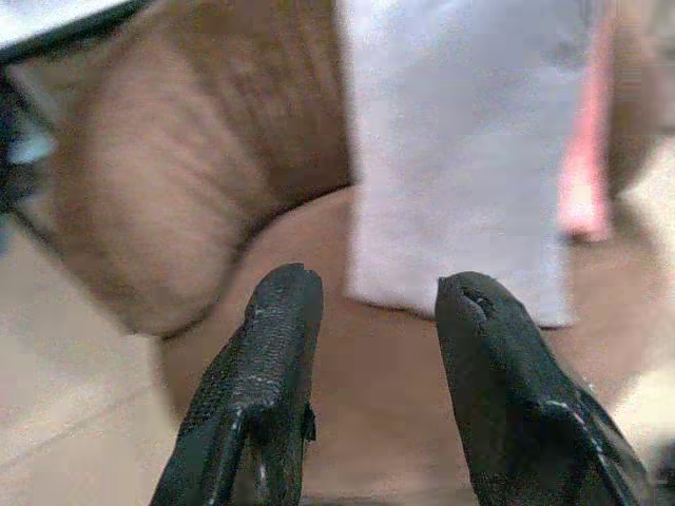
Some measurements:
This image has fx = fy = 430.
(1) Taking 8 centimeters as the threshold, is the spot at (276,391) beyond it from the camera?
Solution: no
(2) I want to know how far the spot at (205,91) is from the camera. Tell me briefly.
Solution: Maybe 64.2 centimeters.
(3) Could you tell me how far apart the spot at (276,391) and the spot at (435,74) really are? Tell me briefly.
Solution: 42.4 centimeters or so.
